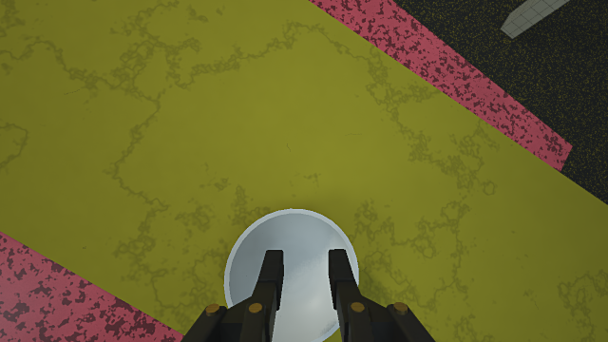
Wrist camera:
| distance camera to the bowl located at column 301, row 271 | 189 mm. |
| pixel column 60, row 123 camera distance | 180 mm. |
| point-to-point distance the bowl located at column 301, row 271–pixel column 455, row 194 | 146 mm. |
